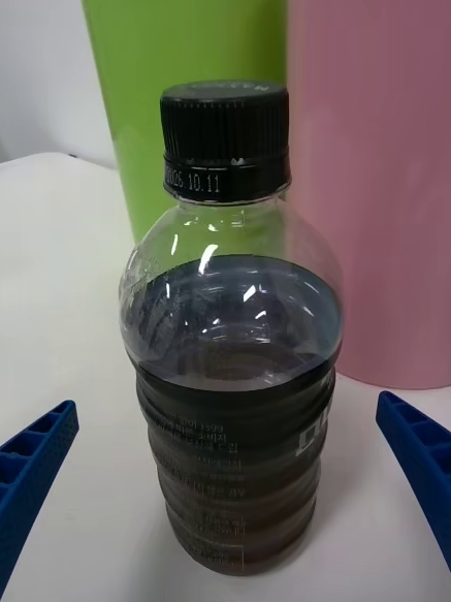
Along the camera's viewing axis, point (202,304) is 10.1 cm out.
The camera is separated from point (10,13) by 62.9 cm.
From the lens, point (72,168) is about 65.3 cm away.
